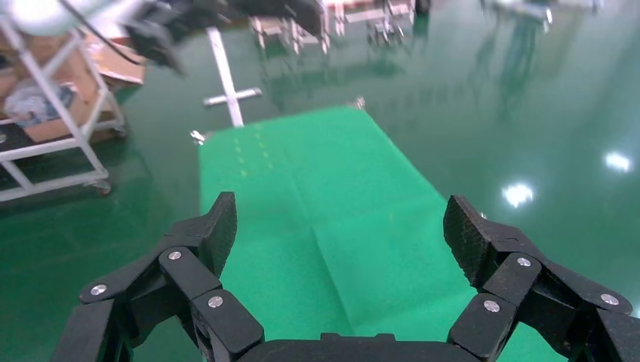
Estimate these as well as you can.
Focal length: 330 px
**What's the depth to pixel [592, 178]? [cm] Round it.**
Maybe 174 cm.

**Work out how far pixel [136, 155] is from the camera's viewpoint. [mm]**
2200 mm.

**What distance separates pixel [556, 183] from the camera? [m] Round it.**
1.74 m or so.

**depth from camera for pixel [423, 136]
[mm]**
Approximately 2208 mm.

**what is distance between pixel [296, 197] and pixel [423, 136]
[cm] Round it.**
153 cm

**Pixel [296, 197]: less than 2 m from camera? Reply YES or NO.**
YES

